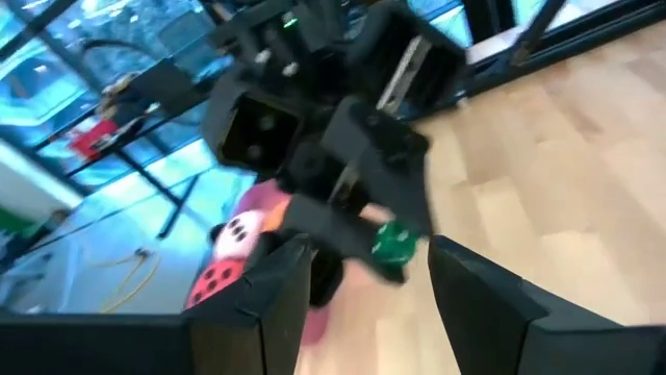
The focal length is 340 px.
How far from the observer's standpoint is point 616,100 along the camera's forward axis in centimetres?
40.9

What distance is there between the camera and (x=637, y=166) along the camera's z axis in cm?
34.6

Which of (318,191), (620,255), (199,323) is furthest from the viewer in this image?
(620,255)

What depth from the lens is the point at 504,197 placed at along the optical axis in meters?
0.40

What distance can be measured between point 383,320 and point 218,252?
0.763 ft

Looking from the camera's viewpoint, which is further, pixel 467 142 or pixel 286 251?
pixel 467 142

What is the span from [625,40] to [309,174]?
0.53 metres

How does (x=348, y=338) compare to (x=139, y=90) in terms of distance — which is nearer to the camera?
(x=348, y=338)

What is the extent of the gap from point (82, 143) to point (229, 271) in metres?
2.52

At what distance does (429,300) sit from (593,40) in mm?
443

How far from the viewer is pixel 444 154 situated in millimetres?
495

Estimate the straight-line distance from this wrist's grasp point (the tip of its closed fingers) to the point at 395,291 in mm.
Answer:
301

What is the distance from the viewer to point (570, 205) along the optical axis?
0.35 meters

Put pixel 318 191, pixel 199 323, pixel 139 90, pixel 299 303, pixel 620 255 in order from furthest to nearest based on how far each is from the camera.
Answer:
1. pixel 139 90
2. pixel 620 255
3. pixel 318 191
4. pixel 299 303
5. pixel 199 323

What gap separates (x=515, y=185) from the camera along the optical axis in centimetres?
40.1

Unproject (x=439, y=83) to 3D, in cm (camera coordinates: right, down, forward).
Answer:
(6.4, -6.6, 20.8)

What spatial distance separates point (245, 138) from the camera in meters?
0.20

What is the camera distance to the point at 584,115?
1.375 feet

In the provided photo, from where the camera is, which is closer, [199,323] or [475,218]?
[199,323]

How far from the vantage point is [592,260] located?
30.8 centimetres

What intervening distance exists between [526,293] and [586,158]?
401mm

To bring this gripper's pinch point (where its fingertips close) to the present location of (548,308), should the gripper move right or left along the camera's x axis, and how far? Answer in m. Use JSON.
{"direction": "right", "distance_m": 0.029}

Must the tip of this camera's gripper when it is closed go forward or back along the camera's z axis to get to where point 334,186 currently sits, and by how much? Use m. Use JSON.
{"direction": "forward", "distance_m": 0.092}

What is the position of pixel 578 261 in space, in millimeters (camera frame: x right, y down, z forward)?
(228, 68, 314)

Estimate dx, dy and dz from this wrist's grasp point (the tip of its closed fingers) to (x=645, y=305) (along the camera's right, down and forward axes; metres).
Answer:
(0.238, 0.074, 0.159)

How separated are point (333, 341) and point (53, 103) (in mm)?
3665

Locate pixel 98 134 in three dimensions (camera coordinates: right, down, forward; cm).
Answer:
(-162.1, -37.6, 227.4)
